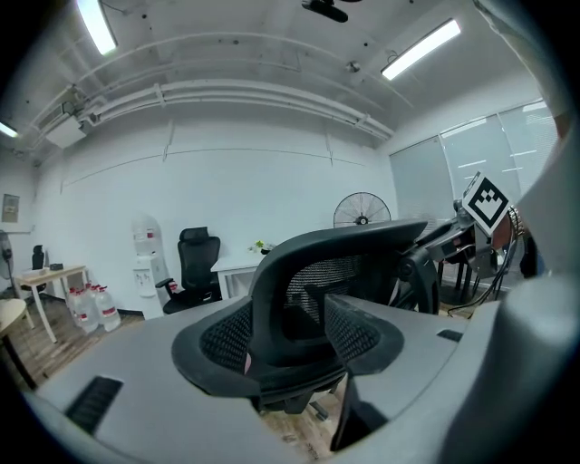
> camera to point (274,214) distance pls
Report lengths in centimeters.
192.6 cm
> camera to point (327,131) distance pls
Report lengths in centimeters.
236.9 cm
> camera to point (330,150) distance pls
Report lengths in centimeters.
234.9 cm
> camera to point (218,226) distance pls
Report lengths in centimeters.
166.6 cm
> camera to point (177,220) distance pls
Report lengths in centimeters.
148.7 cm
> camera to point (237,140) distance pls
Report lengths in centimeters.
178.1 cm
